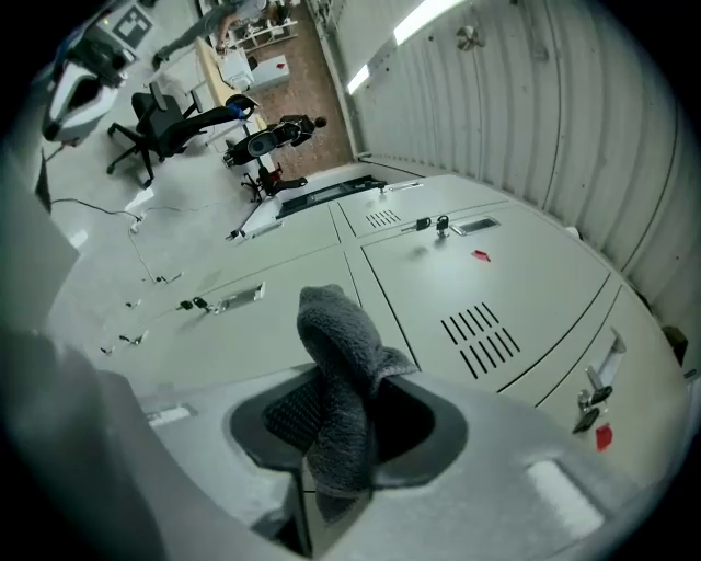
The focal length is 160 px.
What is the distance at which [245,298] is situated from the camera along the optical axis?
257 mm

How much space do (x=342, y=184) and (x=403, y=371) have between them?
4.24m

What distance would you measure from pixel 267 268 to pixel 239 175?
3.56 m

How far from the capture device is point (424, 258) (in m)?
0.23

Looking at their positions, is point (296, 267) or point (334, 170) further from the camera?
point (334, 170)

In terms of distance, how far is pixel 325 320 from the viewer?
8.9 cm

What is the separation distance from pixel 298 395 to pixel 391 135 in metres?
3.87

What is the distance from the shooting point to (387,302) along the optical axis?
0.19 metres

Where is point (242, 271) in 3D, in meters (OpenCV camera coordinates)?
(-0.242, -0.022, 0.331)

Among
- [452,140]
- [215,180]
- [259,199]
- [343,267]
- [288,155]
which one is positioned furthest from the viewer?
[288,155]

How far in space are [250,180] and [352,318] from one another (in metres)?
4.05

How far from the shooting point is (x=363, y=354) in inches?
3.16

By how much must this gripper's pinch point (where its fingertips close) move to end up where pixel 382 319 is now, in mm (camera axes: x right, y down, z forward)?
(43, -11, 72)

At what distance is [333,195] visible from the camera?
317.0 centimetres

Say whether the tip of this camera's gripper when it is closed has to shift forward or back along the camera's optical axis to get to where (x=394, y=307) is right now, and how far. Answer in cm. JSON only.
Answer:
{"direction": "forward", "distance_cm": 8.0}

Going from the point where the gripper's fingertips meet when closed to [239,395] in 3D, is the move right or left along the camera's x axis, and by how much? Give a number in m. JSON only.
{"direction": "left", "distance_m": 0.038}

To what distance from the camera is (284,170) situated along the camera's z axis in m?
3.62

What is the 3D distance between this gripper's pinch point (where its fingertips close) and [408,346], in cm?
7.9

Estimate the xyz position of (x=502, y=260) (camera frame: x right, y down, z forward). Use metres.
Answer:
(0.229, -0.032, 0.197)

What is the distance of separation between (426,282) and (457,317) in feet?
0.20

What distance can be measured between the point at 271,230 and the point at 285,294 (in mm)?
312

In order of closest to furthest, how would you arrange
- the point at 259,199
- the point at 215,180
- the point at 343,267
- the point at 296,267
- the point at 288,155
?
the point at 343,267 → the point at 296,267 → the point at 215,180 → the point at 259,199 → the point at 288,155

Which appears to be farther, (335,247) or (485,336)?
(335,247)

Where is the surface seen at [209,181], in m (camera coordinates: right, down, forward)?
(-1.938, -1.374, 1.650)

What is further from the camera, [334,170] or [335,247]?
[334,170]

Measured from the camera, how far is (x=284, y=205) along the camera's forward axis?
3522 millimetres

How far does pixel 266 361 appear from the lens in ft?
0.55
